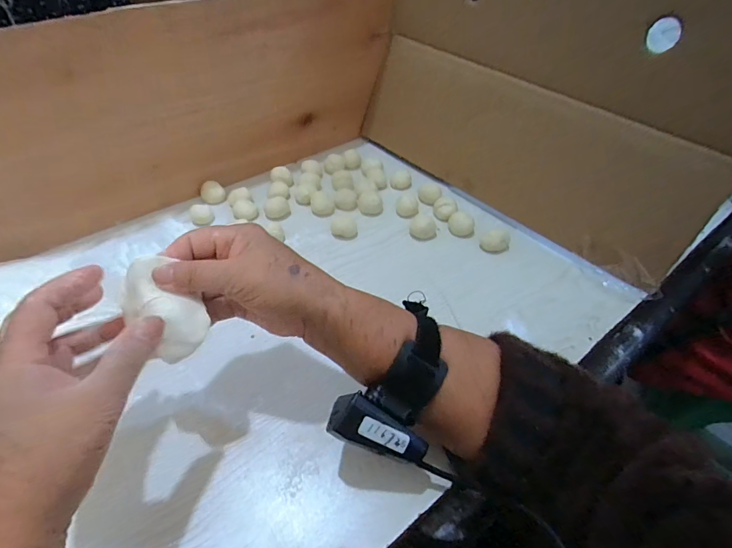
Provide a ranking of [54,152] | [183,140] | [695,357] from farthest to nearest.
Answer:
[695,357]
[183,140]
[54,152]

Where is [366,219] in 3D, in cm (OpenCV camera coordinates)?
(0.1, -7.1, 53.3)

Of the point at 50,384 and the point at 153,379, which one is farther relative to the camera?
the point at 153,379

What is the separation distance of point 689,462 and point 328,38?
54.8 cm

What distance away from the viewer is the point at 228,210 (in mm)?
532

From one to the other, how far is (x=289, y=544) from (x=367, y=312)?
17.7 centimetres

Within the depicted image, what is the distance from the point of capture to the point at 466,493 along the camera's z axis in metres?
0.35

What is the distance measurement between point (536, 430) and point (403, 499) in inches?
4.53

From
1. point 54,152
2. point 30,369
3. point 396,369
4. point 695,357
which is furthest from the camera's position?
point 695,357

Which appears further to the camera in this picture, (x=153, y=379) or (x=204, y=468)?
(x=153, y=379)

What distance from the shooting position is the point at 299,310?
281 mm

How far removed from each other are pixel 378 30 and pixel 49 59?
37.9 centimetres

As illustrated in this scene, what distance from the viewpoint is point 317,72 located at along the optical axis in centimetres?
54.4

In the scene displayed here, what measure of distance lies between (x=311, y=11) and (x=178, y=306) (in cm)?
39.6

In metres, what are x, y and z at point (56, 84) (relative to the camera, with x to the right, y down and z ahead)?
(-0.301, -0.185, 0.395)

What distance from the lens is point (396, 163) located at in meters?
0.60

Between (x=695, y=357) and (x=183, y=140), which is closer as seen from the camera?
(x=183, y=140)

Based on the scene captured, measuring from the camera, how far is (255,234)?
0.30m

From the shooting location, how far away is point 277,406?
1.185 feet

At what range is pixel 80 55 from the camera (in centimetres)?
38.8

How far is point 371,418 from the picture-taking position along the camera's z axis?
0.28m

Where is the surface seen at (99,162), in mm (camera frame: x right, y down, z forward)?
(-303, -127, 462)

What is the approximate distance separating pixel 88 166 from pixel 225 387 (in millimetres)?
305
